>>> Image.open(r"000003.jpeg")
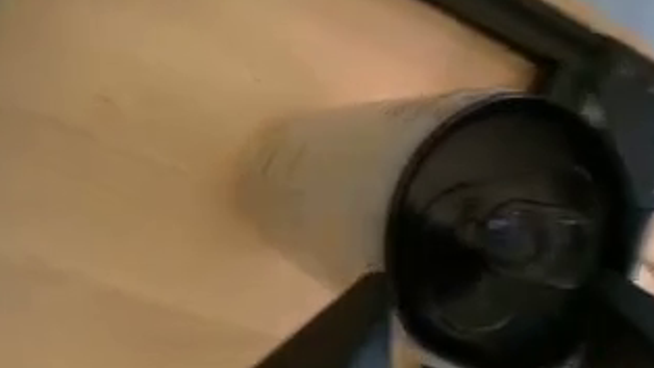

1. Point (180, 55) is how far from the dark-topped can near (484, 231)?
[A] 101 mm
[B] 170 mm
[B]
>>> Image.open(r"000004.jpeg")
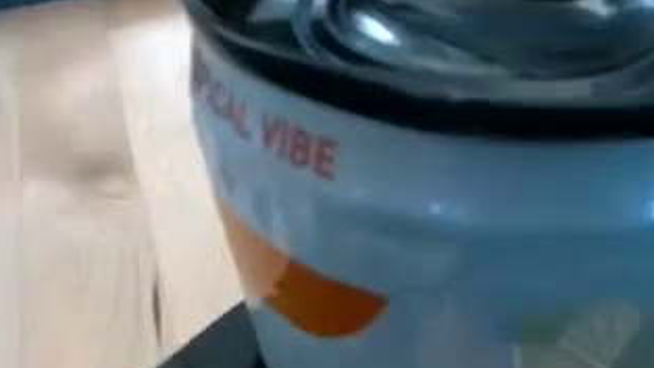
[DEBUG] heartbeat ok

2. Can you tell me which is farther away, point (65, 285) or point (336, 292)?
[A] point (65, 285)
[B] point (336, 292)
[A]
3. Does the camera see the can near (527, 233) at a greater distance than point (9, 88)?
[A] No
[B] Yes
[A]
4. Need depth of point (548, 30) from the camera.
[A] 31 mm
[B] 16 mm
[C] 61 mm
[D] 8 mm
[C]
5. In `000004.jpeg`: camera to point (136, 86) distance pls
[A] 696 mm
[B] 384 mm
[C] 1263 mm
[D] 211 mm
[B]
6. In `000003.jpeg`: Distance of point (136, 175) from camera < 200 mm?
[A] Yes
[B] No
[B]
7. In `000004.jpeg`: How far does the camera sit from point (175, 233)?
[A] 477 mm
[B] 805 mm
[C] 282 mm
[C]
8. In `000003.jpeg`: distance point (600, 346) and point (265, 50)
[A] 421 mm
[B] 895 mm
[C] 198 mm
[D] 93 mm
[C]
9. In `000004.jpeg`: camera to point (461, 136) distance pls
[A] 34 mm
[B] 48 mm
[B]
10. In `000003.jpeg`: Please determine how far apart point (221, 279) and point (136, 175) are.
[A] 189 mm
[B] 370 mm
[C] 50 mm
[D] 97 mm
[C]
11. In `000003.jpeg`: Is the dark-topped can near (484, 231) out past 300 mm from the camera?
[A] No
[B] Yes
[A]
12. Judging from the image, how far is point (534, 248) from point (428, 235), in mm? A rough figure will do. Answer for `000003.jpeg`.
19 mm
